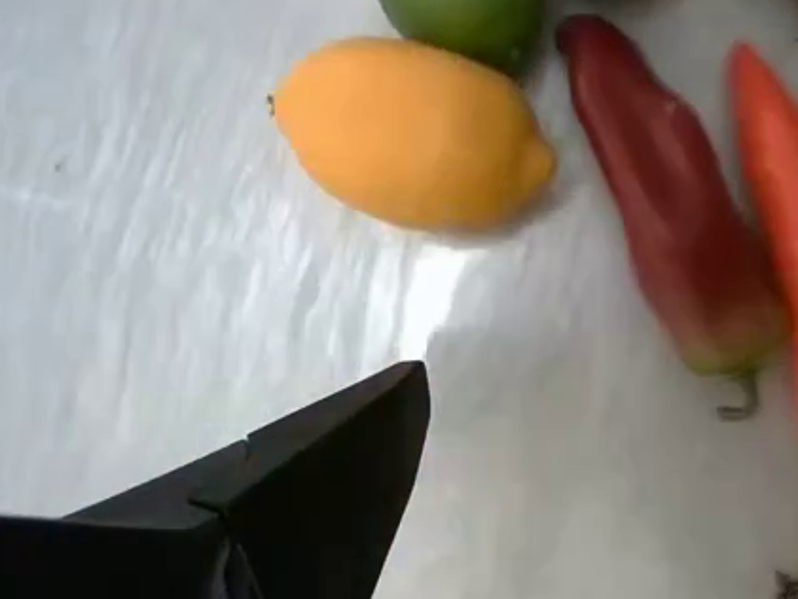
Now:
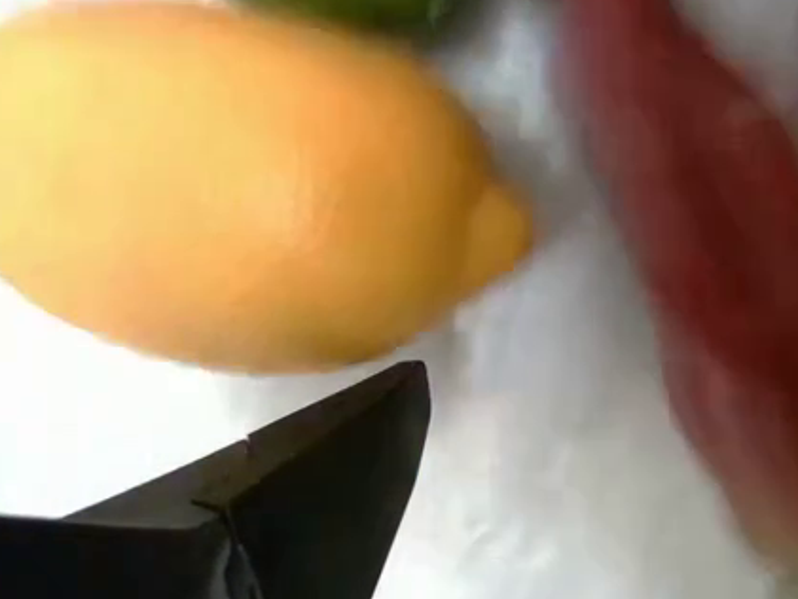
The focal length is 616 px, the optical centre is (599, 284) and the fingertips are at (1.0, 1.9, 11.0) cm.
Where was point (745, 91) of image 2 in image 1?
[676, 102]
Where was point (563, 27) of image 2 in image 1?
[578, 74]
